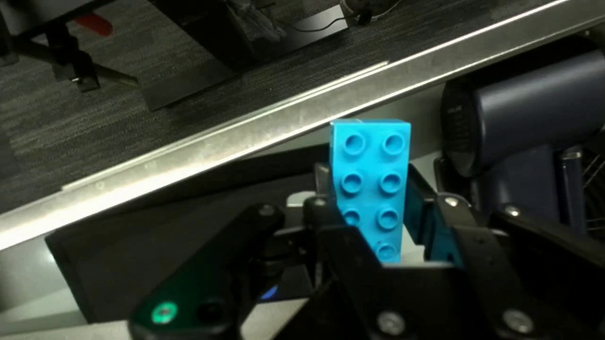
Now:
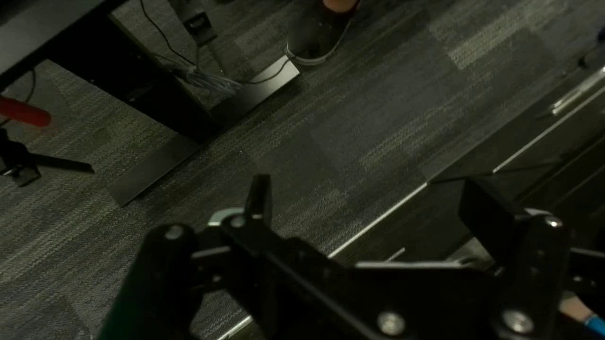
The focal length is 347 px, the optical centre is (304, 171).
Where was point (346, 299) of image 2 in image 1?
on the gripper
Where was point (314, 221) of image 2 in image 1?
hidden
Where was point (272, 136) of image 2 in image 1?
[304, 83]
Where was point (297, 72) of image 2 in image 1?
[345, 26]
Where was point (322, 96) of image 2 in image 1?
[362, 56]
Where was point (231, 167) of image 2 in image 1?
[258, 102]
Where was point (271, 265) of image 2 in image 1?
on the gripper
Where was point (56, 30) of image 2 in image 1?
out of view
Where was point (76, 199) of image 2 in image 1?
[111, 91]
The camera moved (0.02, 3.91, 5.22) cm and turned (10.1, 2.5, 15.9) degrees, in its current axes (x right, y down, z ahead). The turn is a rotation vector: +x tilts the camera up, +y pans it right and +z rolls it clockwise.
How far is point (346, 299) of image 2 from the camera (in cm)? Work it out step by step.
In image 1: it moves with the camera, so can't triangulate
Depth by eye ~ 7.2 cm
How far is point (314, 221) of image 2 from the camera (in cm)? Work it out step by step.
In image 1: hidden, so can't triangulate
Depth by eye ~ 108.4 cm
